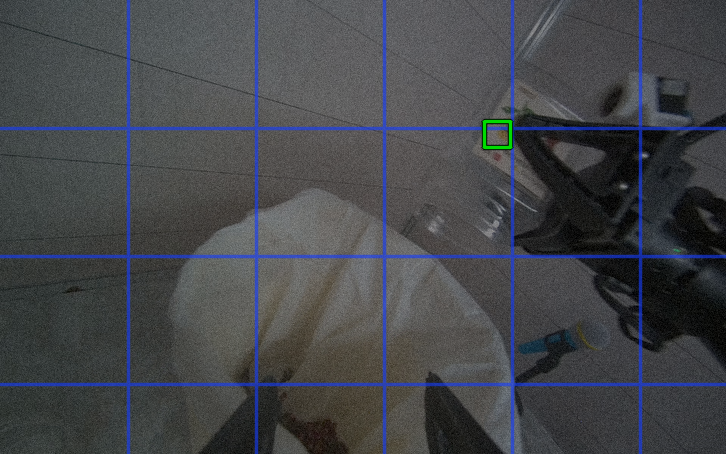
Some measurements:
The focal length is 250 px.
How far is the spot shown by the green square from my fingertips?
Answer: roughly 20.2cm
